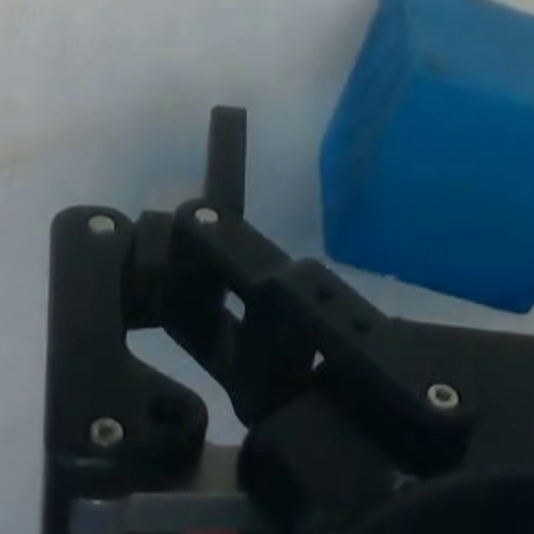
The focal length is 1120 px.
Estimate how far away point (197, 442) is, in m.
0.15
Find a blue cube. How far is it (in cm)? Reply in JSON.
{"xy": [477, 137], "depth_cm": 22.0}
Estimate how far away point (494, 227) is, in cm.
23.3
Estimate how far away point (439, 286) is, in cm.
24.3
